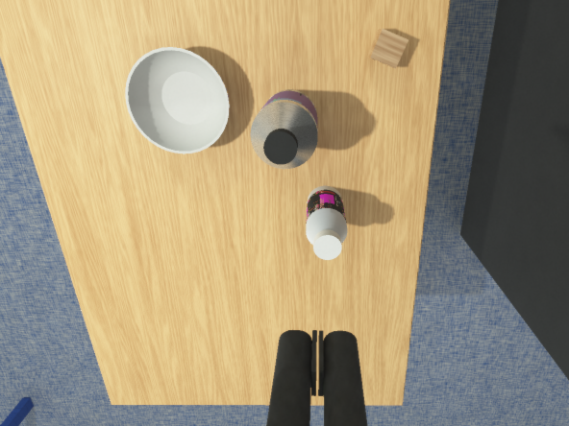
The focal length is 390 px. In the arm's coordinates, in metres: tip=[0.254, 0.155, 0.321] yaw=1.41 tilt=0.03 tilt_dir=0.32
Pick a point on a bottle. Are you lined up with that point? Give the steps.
Bottle: pixel (285, 130)
Where the gripper would land: (315, 135)
Offset right in the image ≈ -0.027 m
Offset up in the image ≈ 0.036 m
Image right, in the arm's axes = (cos(yaw), sin(yaw)) = (cos(1.41), sin(1.41)) = (0.160, 0.987)
Image up, in the arm's axes = (-sin(yaw), cos(yaw)) = (-0.987, 0.160)
Move = offset right × image right + offset up × image up = -0.027 × (0.160, 0.987) + 0.036 × (-0.987, 0.160) = (-0.040, -0.021) m
Target = tip + move = (0.254, 0.155) + (-0.040, -0.021) = (0.214, 0.134) m
Length of the move = √((-0.040)² + (-0.021)²) = 0.045 m
Lined up (within 0.02 m)? 0.045 ≥ 0.02, so no
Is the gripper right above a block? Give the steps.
Block: pixel (387, 48)
Where the gripper would land: (315, 135)
Offset right in the image ≈ 0.076 m
Offset up in the image ≈ 0.101 m
Image right, in the arm's axes = (cos(yaw), sin(yaw)) = (cos(1.41), sin(1.41)) = (0.160, 0.987)
Image up, in the arm's axes = (-sin(yaw), cos(yaw)) = (-0.987, 0.160)
Move = offset right × image right + offset up × image up = 0.076 × (0.160, 0.987) + 0.101 × (-0.987, 0.160) = (-0.088, 0.091) m
Target = tip + move = (0.254, 0.155) + (-0.088, 0.091) = (0.166, 0.246) m
Length of the move = √((-0.088)² + 0.091²) = 0.127 m
Lined up (within 0.02 m)? 0.127 ≥ 0.02, so no
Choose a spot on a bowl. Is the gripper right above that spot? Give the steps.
Bowl: pixel (177, 100)
Where the gripper would land: (315, 135)
Offset right in the image ≈ -0.168 m
Offset up in the image ≈ 0.044 m
Image right, in the arm's axes = (cos(yaw), sin(yaw)) = (cos(1.41), sin(1.41)) = (0.160, 0.987)
Image up, in the arm's axes = (-sin(yaw), cos(yaw)) = (-0.987, 0.160)
Move = offset right × image right + offset up × image up = -0.168 × (0.160, 0.987) + 0.044 × (-0.987, 0.160) = (-0.070, -0.159) m
Target = tip + move = (0.254, 0.155) + (-0.070, -0.159) = (0.184, -0.004) m
Length of the move = √((-0.070)² + (-0.159)²) = 0.174 m
Lined up (within 0.02 m)? 0.174 ≥ 0.02, so no
